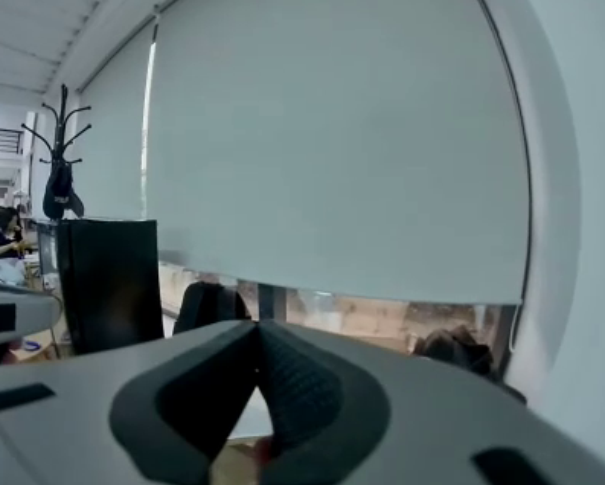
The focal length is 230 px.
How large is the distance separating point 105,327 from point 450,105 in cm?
133.5

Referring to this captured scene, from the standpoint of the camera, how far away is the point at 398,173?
675 mm

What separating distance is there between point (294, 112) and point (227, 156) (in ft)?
1.096

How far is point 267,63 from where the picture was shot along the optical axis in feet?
2.464

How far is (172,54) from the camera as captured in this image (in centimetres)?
91.6

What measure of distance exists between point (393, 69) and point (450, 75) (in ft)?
0.598

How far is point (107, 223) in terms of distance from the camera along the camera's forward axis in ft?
1.965

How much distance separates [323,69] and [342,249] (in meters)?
0.639

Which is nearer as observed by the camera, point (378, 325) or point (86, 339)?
point (86, 339)

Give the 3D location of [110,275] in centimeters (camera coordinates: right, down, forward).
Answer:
(-64.3, 13.6, 62.6)

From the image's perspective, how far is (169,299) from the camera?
1.506 m

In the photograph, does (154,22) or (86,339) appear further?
(154,22)

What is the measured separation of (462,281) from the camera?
0.656 m

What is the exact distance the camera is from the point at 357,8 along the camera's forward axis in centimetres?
59.9

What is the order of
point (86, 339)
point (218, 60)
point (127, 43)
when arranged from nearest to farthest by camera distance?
point (86, 339) → point (218, 60) → point (127, 43)

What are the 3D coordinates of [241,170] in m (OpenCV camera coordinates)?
(-0.240, -0.287, 0.860)

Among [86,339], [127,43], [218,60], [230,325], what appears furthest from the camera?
[127,43]

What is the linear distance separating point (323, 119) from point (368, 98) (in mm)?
164

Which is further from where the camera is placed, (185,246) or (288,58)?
(185,246)

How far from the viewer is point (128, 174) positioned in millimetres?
1152

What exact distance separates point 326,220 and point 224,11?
117.0 cm

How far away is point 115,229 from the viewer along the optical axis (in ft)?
2.061

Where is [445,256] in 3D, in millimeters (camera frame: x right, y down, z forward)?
(432, 52, 665)
